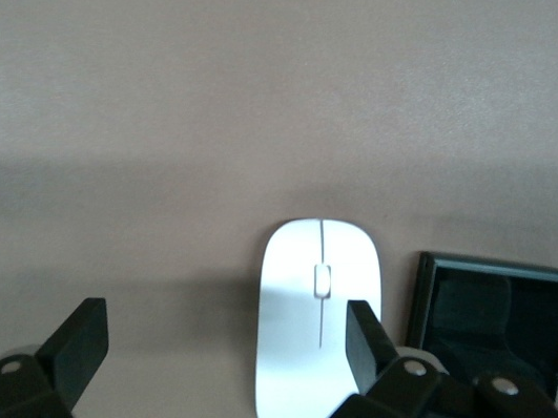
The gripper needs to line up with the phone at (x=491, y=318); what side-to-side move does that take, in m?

right 0.126 m

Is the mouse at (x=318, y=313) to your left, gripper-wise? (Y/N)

N

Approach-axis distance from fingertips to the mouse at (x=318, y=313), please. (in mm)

17 mm

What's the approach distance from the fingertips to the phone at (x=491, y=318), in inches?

1.2 in

